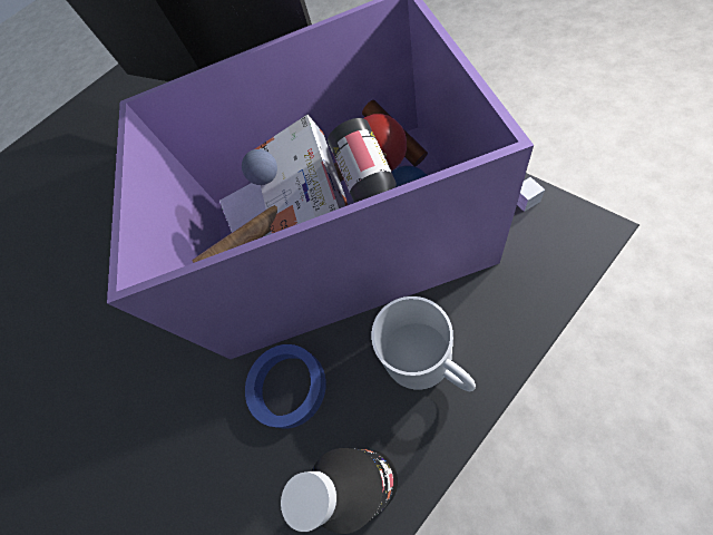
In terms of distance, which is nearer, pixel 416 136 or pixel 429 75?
pixel 429 75

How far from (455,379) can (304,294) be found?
0.198 m

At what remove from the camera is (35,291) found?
66.3cm

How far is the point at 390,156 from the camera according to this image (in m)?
0.441

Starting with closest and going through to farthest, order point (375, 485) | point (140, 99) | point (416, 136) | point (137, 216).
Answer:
point (375, 485), point (137, 216), point (140, 99), point (416, 136)

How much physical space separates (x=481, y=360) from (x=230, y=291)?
12.07 inches

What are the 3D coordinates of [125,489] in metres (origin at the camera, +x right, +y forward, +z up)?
(-0.296, 0.472, -0.285)

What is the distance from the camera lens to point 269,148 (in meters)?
0.485

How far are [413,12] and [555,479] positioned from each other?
3.540 ft

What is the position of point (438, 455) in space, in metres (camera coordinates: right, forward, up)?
(0.093, 0.417, -0.213)

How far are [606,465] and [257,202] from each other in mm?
1057

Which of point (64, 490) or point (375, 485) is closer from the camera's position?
point (375, 485)

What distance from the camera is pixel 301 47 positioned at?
0.476 meters

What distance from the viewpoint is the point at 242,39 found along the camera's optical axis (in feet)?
1.773

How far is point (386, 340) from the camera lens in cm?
47.1

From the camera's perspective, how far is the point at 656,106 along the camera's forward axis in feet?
4.536

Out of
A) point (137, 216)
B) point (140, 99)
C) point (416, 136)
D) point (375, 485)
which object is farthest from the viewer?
point (416, 136)

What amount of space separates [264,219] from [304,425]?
26.1 centimetres

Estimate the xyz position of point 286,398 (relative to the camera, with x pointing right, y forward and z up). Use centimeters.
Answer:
(-9.1, 48.2, -17.1)

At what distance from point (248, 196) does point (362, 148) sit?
23.9 centimetres

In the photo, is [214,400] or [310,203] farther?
[214,400]

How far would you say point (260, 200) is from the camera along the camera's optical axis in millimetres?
545

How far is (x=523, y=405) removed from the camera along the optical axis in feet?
3.387
